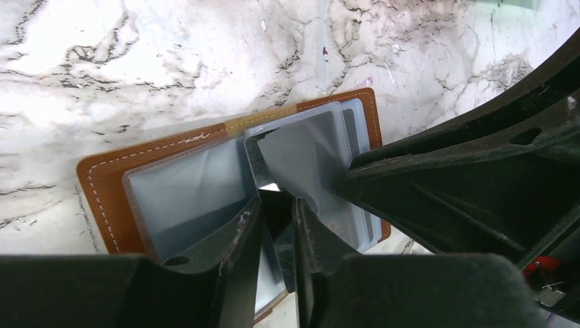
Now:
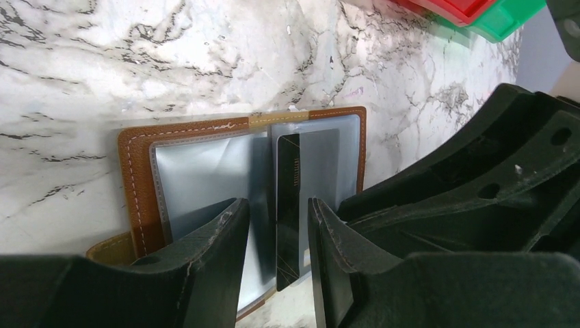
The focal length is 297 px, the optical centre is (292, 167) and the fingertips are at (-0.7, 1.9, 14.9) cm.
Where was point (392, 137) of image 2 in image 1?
[418, 130]
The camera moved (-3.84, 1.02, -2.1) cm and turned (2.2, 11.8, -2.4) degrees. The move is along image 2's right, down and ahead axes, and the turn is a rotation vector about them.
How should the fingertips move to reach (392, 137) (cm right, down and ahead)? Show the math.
Same point in image 1: (418, 130)
Lens distortion: small
Without the rotation = (418, 130) rotated by (-2.2, -11.8, 2.4) degrees = (352, 147)
Parallax in x = 352 - 392 = -40 px
Pixels from centre = 352 - 292 = 60 px
Depth = (focal length · move right - pixels from centre · move ahead) / parallax = (297 · (-3.84) - 60 · (-2.1)) / (-40) = (-1140.48 - (-126)) / (-40) = -1014.48 / (-40) = 25.4 cm
Right of the camera = (x - centre x) · depth / focal length = (392 - 292) · 25.4 / 297 = 8.6 cm
Down from the camera = (y - centre y) · depth / focal length = (137 - 167) · 25.4 / 297 = -2.6 cm
Offset = (right, down, depth) - fingertips = (8.6, -2.6, 25.4) - (-0.7, 1.9, 14.9) = (9.3, -4.5, 10.5) cm
Between the fingers? no
